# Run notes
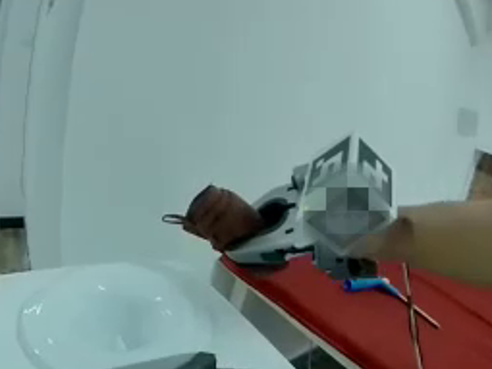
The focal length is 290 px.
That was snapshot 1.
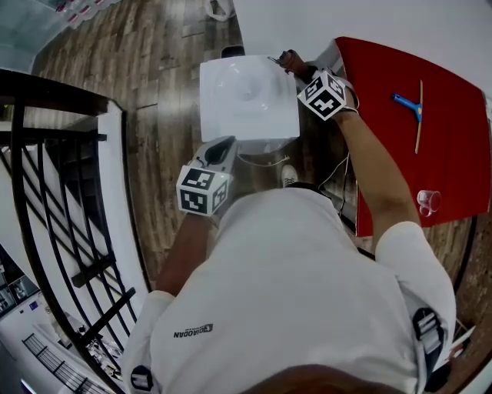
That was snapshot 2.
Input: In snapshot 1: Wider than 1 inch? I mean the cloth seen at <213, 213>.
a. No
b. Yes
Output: b
